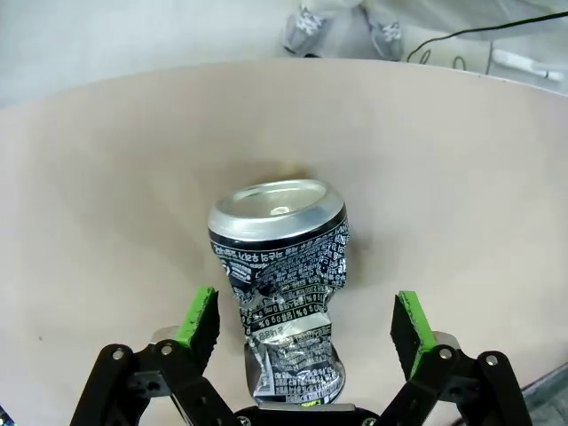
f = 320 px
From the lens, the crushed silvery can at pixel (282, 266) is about 0.113m away.
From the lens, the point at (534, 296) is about 0.199m away.
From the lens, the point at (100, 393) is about 0.075m away.
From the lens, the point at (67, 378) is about 0.176m away.
